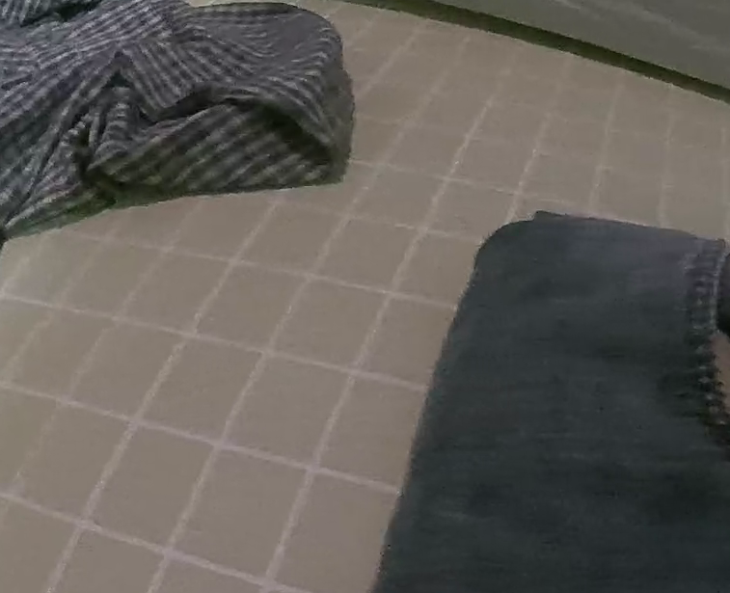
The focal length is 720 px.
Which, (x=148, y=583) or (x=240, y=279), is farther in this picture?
(x=240, y=279)

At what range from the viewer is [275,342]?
294 millimetres

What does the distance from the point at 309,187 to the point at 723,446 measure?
246 mm

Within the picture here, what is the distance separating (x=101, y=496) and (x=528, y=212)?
237mm

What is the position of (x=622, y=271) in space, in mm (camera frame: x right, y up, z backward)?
(83, 10, -226)

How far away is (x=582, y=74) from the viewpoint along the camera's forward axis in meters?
0.470

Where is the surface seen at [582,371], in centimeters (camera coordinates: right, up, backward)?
(6.6, -2.2, -20.9)

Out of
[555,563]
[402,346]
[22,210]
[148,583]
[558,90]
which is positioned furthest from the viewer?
[558,90]

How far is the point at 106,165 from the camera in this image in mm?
348

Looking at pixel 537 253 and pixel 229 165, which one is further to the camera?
pixel 229 165

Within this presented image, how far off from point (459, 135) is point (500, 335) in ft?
0.682

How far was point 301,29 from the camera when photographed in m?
0.458

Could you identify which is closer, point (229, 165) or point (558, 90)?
point (229, 165)

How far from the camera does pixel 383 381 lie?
278mm

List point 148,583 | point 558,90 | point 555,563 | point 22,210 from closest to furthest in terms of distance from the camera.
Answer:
point 555,563 < point 148,583 < point 22,210 < point 558,90

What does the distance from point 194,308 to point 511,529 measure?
181 millimetres

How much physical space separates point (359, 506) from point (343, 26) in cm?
39.6

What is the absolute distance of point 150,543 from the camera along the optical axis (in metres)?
0.231

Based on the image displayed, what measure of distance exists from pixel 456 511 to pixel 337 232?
0.597 ft

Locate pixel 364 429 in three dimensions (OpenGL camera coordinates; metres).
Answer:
(-0.001, -0.049, -0.262)

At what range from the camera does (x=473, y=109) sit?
42.7 cm

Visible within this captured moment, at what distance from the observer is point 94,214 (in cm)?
36.2

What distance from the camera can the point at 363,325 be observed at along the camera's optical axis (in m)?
0.299
